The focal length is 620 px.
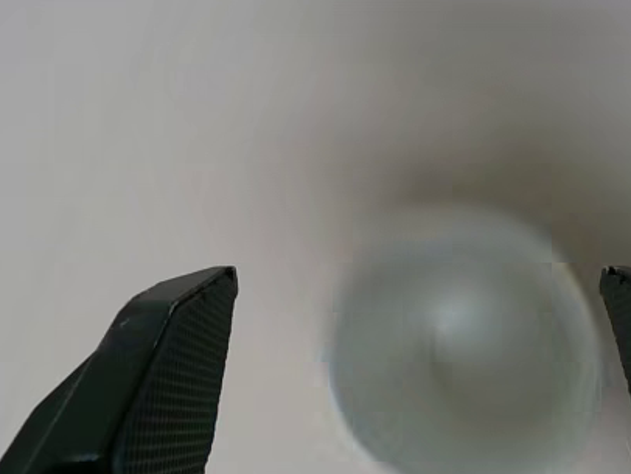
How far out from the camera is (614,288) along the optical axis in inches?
3.87

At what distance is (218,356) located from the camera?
3.78 inches

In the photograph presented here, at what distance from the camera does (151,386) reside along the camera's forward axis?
68 mm

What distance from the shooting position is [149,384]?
0.068m

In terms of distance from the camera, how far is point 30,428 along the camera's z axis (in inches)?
2.49

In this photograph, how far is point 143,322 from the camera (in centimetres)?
7.3

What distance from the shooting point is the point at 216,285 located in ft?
0.301

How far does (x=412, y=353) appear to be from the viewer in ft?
0.555
